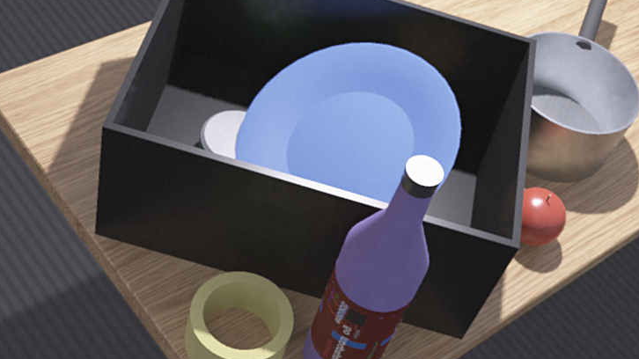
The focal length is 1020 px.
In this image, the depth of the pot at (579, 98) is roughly one hundred thirty-four centimetres.
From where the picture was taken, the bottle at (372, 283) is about eighty-six centimetres away.
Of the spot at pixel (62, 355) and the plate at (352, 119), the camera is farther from the spot at pixel (62, 355).
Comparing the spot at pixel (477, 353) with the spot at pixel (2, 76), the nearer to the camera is the spot at pixel (2, 76).
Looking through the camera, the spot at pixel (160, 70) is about one hundred thirteen centimetres away.
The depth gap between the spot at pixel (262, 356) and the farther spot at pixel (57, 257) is ninety-three centimetres.
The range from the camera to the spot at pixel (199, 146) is one hundred thirteen centimetres.
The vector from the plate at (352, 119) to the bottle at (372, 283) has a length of thirty centimetres.
